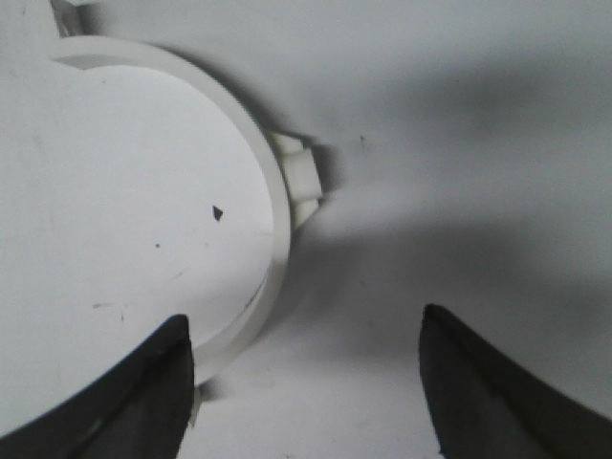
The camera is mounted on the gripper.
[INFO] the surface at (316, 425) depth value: 19.4 cm.
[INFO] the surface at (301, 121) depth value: 17.6 cm.
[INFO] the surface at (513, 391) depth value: 7.6 cm.
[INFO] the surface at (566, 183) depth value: 18.2 cm.
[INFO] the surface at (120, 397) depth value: 7.8 cm.
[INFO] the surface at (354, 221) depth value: 18.2 cm.
